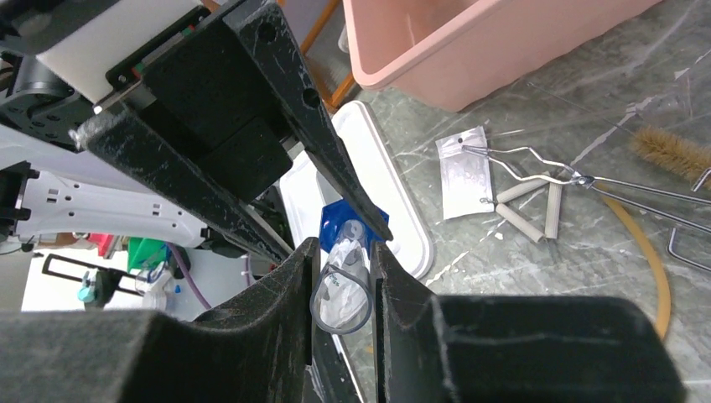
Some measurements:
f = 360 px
Determine whether pixel (677, 337) or pixel (580, 125) is closer to the camera.

pixel (677, 337)

Does the gap between the lens and pixel (567, 193) exceed 82cm? Reply YES or NO.

NO

Estimate the camera's range to pixel (545, 258). Answer in centimeters. Round it.

around 34cm

In terms of depth, which comes first from the camera: pixel (552, 119) or pixel (667, 128)?

pixel (667, 128)

Give me the range from the camera to pixel (615, 19). Answer in centimeters. Round it.

around 32cm

Could you work out the distance between pixel (580, 125) and pixel (545, 258) (centimeters)? Round it.

around 13cm

